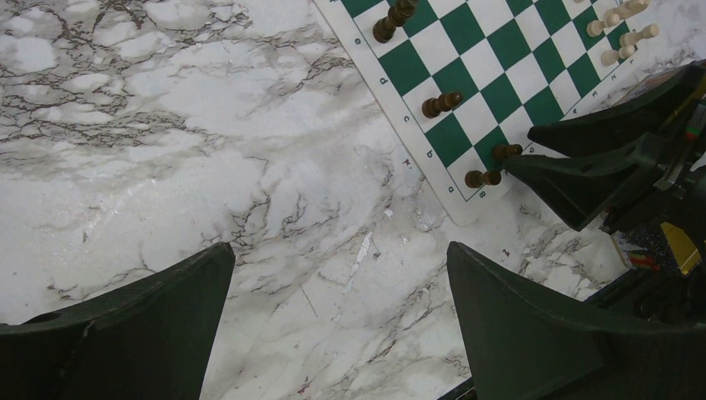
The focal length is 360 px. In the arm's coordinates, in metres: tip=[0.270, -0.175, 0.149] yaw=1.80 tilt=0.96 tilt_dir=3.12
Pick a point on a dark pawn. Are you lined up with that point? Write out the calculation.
Dark pawn: pixel (440, 104)
Where the gripper would land if lowered straight down: (285, 236)
Gap right in the picture ≈ 0.119 m
Gap up in the picture ≈ 0.107 m
Picture right, in the arm's axes = (cos(yaw), sin(yaw)) = (cos(1.80), sin(1.80)) = (-0.227, 0.974)
Picture up, in the arm's axes = (-sin(yaw), cos(yaw)) = (-0.974, -0.227)
Move = gap right × picture right + gap up × picture up = 0.119 × (-0.227, 0.974) + 0.107 × (-0.974, -0.227) = (-0.131, 0.092) m
Target = tip + move = (0.270, -0.175) + (-0.131, 0.092) = (0.139, -0.083) m
Distance to move = √((-0.131)² + 0.092²) = 0.160 m
Lined up (within 0.02 m)? 0.160 ≥ 0.02, so no
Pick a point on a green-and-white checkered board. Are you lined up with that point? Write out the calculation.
Green-and-white checkered board: pixel (508, 52)
Where the gripper would land if lowered straight down: (285, 236)
Gap right in the picture ≈ 0.210 m
Gap up in the picture ≈ 0.175 m
Picture right, in the arm's axes = (cos(yaw), sin(yaw)) = (cos(1.80), sin(1.80)) = (-0.227, 0.974)
Picture up, in the arm's axes = (-sin(yaw), cos(yaw)) = (-0.974, -0.227)
Move = gap right × picture right + gap up × picture up = 0.210 × (-0.227, 0.974) + 0.175 × (-0.974, -0.227) = (-0.218, 0.165) m
Target = tip + move = (0.270, -0.175) + (-0.218, 0.165) = (0.052, -0.010) m
Distance to move = √((-0.218)² + 0.165²) = 0.273 m
Lined up (within 0.02 m)? 0.273 ≥ 0.02, so no
